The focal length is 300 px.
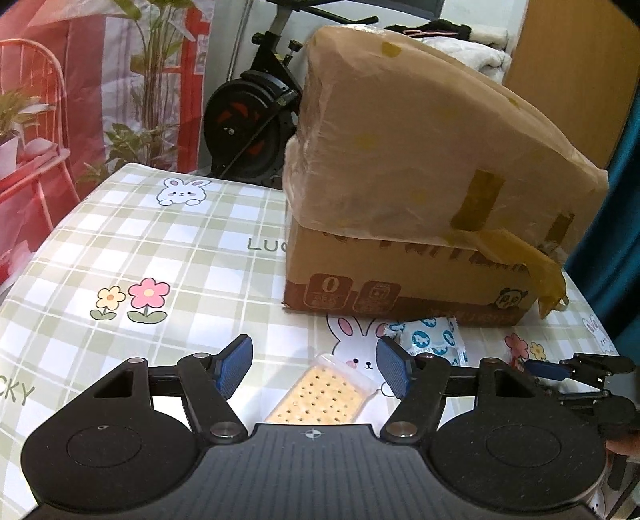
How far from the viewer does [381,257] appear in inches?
9.30

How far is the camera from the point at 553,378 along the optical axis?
0.241 meters

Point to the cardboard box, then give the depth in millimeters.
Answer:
[400, 280], 255 millimeters

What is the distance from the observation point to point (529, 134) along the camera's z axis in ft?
0.512

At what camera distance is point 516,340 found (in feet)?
1.040

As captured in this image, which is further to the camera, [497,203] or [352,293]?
[352,293]

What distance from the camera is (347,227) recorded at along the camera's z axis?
0.214 metres

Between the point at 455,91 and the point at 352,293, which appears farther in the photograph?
the point at 352,293

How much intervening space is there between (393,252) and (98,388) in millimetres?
214

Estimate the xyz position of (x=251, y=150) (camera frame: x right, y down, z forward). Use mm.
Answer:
(-295, -547, 1261)

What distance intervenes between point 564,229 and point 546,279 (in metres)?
0.077

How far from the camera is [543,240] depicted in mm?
227

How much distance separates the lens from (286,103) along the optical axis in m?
1.049

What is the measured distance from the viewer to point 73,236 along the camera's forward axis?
0.937 feet

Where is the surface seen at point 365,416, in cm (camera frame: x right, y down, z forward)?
(3.8, 11.6, 21.9)

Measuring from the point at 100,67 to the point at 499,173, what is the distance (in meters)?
0.899

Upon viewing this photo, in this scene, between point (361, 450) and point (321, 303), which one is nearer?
point (361, 450)

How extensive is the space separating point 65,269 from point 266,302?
236mm
